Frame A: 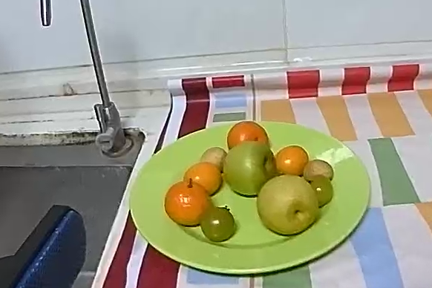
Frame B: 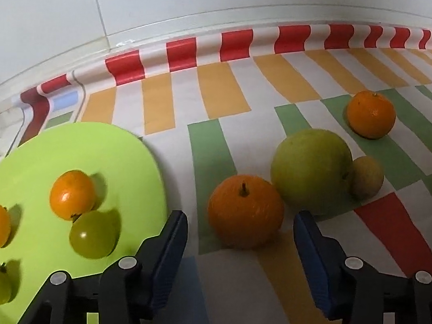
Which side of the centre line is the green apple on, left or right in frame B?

Right

